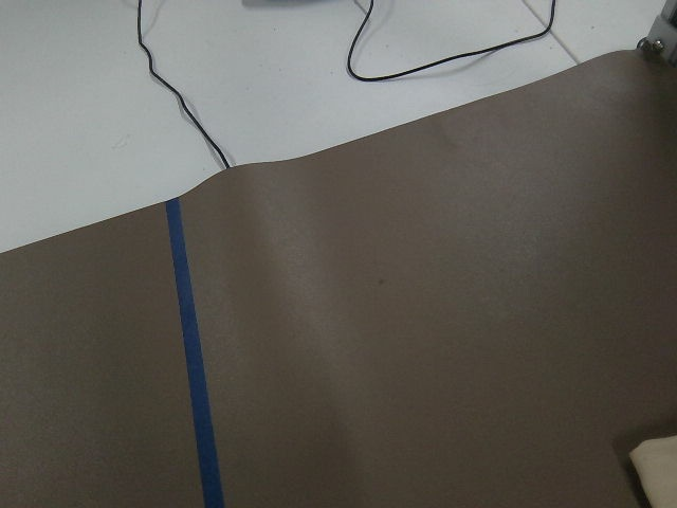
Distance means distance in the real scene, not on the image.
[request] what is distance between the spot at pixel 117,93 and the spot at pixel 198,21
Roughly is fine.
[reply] The estimated distance from the spot at pixel 198,21 to the spot at pixel 117,93 is 148 mm.
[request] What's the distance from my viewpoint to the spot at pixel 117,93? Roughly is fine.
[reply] The spot at pixel 117,93 appears at a camera distance of 589 mm.
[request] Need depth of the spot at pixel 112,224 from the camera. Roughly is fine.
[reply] Measured from the camera, the spot at pixel 112,224 is 352 mm away.
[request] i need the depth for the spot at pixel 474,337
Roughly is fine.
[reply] The image puts the spot at pixel 474,337 at a depth of 275 mm.
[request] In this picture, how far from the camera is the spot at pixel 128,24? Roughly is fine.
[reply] In camera coordinates, the spot at pixel 128,24 has a depth of 659 mm.
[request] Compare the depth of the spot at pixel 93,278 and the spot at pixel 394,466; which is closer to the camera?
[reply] Between the spot at pixel 93,278 and the spot at pixel 394,466, the one that comes first in depth is the spot at pixel 394,466.
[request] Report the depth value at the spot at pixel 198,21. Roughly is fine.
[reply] Relative to the camera, the spot at pixel 198,21 sits at a depth of 642 mm.
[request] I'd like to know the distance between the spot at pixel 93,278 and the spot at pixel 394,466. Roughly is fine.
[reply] The vector from the spot at pixel 93,278 to the spot at pixel 394,466 has a length of 228 mm.
